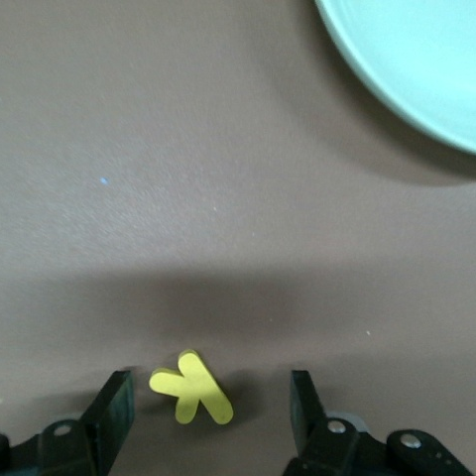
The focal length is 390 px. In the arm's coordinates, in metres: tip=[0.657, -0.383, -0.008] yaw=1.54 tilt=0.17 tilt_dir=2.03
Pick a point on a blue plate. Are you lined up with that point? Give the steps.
Blue plate: at (460, 66)
Going straight down, the gripper lands at: (211, 387)
Error right in the picture ≈ 0.123 m
Error up in the picture ≈ 0.144 m
Picture right, in the arm's axes = (cos(yaw), sin(yaw)) = (cos(1.54), sin(1.54)) = (0.031, 1.000)
Picture up, in the arm's axes = (-sin(yaw), cos(yaw)) = (-1.000, 0.031)
Move = error right × picture right + error up × picture up = 0.123 × (0.031, 1.000) + 0.144 × (-1.000, 0.031) = (-0.140, 0.127) m
New position = tip + move = (0.657, -0.383) + (-0.140, 0.127) = (0.517, -0.256) m
Length of the move = √((-0.140)² + 0.127²) = 0.189 m
Lined up (within 0.02 m)? 0.189 ≥ 0.02, so no
